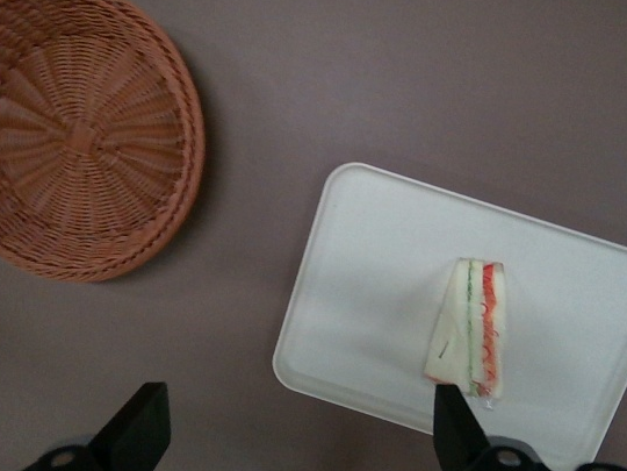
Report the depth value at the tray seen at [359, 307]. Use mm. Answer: Looks like 496 mm.
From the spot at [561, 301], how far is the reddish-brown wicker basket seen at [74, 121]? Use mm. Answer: That's roughly 558 mm.
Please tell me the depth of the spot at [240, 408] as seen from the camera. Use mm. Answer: It's 530 mm away.
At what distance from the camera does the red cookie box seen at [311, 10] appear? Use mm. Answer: I can't tell, because I don't see any red cookie box.
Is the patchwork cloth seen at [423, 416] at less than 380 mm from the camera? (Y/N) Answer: The camera can't see the patchwork cloth from here.
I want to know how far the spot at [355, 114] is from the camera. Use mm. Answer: That's 472 mm.
